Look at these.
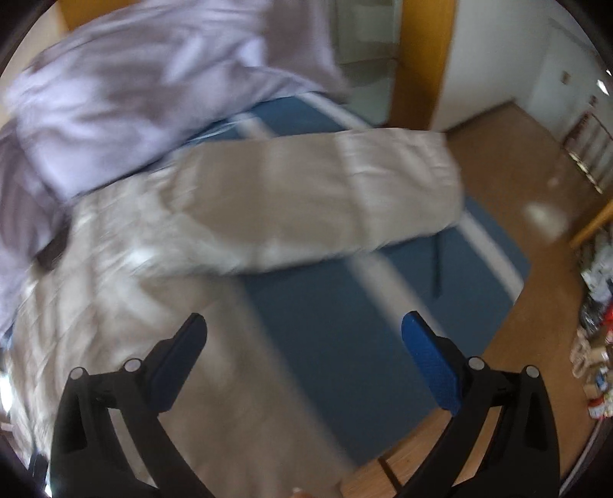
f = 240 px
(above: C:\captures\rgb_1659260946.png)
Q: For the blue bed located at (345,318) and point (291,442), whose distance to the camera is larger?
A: Between point (291,442) and the blue bed located at (345,318), the one that lies farther from the camera is the blue bed located at (345,318).
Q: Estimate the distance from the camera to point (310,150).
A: The estimated depth of point (310,150) from the camera is 10.9 inches.
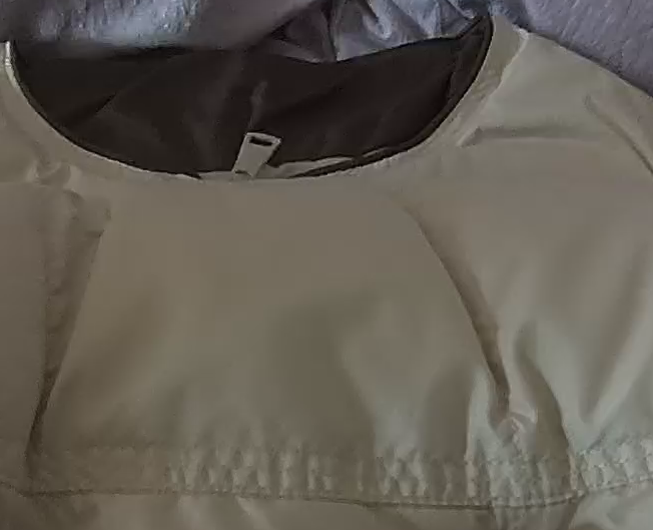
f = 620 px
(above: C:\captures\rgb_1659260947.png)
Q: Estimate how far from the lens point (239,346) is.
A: Point (239,346) sits 4.7 inches from the camera.
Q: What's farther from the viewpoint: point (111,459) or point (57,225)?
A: Of point (111,459) and point (57,225), the one with the larger depth is point (57,225).
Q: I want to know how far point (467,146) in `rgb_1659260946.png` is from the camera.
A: The distance between the lens and point (467,146) in `rgb_1659260946.png` is 54.5 inches.
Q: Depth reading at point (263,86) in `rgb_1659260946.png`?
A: Seen from the camera, point (263,86) in `rgb_1659260946.png` lies at a depth of 13.5 inches.
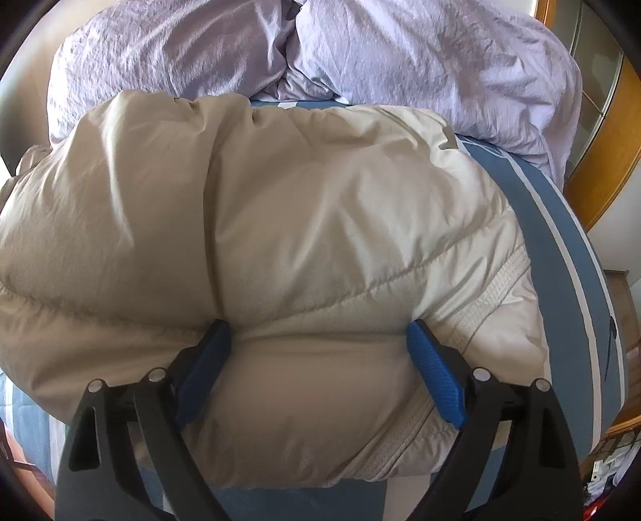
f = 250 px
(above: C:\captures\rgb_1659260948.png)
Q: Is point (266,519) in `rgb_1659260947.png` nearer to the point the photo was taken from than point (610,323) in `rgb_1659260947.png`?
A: Yes
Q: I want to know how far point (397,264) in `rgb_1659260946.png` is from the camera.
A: Point (397,264) in `rgb_1659260946.png` has a depth from the camera of 8.9 inches.
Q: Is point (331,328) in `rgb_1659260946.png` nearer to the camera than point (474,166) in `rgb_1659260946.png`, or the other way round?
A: When point (474,166) in `rgb_1659260946.png` and point (331,328) in `rgb_1659260946.png` are compared by distance to the camera, the closer is point (331,328) in `rgb_1659260946.png`.
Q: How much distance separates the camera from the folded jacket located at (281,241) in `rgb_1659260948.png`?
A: The photo places the folded jacket located at (281,241) in `rgb_1659260948.png` at a depth of 3.9 inches.
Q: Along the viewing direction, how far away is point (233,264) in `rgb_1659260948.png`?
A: Point (233,264) in `rgb_1659260948.png` appears at a camera distance of 3.8 inches.
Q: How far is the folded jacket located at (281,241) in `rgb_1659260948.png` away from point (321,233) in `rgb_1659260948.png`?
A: The folded jacket located at (281,241) in `rgb_1659260948.png` and point (321,233) in `rgb_1659260948.png` sit about 0.6 inches from each other.
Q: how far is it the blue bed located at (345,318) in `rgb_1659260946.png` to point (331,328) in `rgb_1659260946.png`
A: The distance separating the blue bed located at (345,318) in `rgb_1659260946.png` and point (331,328) in `rgb_1659260946.png` is roughly 0.6 inches.
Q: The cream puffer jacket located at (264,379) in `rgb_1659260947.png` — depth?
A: The estimated depth of the cream puffer jacket located at (264,379) in `rgb_1659260947.png` from the camera is 4.6 inches.
